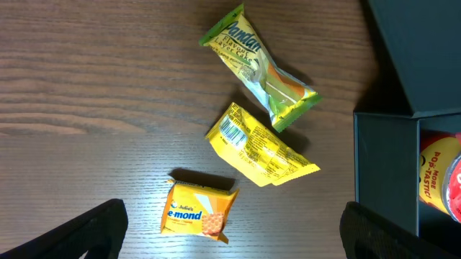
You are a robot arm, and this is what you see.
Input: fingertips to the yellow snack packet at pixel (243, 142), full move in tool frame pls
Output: right by 1.1 centimetres, then down by 3.6 centimetres, then forward by 12.3 centimetres
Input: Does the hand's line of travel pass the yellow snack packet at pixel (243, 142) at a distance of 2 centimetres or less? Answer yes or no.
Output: no
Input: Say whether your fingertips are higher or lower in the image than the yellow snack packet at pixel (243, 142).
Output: lower
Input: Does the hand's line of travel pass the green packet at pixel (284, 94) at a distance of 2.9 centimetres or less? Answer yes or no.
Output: no
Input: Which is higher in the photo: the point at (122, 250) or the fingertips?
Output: the fingertips
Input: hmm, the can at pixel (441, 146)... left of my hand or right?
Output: right
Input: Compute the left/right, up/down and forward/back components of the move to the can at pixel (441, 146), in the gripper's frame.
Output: right by 17.3 centimetres, then down by 2.4 centimetres, then forward by 9.6 centimetres
